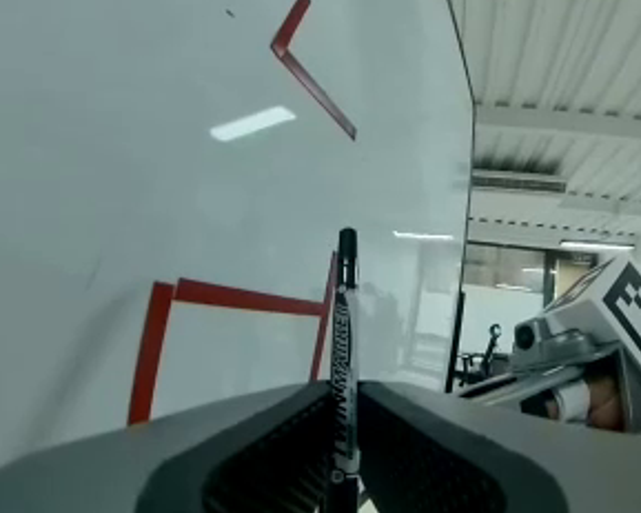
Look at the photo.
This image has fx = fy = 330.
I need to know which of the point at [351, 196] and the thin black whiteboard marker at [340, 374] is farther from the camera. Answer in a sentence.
The point at [351, 196] is the more distant one.
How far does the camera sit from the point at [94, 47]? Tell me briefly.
Looks like 9.5 centimeters.
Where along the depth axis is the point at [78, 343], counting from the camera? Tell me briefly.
Maybe 10.8 centimeters.
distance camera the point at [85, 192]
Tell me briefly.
Somewhere near 10.5 centimeters.
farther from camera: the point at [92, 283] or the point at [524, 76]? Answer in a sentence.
The farther one is the point at [524, 76].
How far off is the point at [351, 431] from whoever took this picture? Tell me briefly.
Depth: 11.0 centimeters.
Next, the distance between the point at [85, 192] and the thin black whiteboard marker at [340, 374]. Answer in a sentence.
My estimate is 11.2 centimeters.
